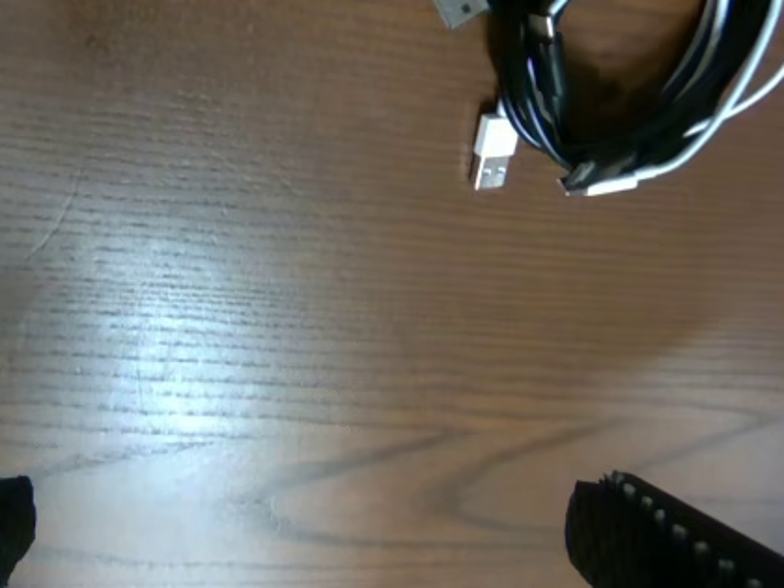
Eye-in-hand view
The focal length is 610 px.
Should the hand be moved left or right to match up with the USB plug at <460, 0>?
right
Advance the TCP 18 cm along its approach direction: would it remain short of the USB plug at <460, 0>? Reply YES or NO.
NO.
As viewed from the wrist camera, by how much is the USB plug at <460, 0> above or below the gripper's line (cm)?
up 7.2
